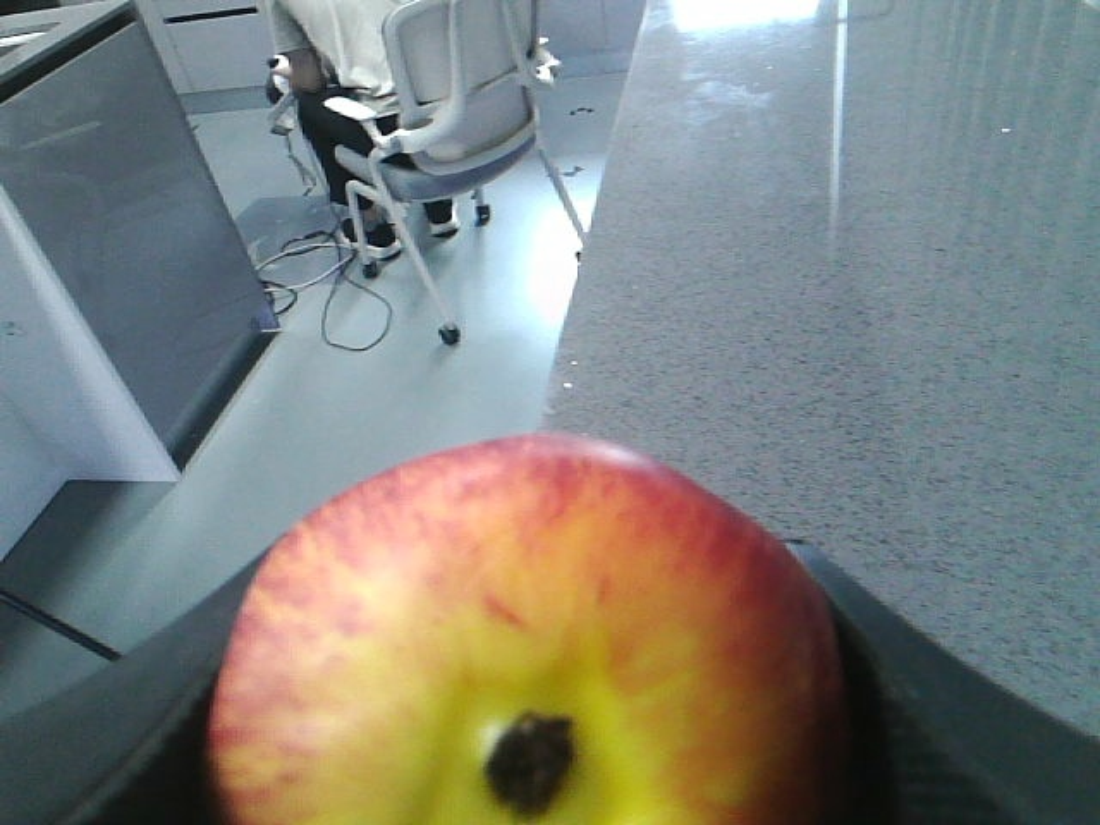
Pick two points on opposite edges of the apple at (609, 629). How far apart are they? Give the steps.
True size ~ 6.2 cm
Edges: (232, 629), (832, 629)
Size in the image = 832 - 232 = 600 px
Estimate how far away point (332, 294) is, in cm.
260.9
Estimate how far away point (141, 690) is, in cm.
8.2
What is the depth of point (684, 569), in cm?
8.5
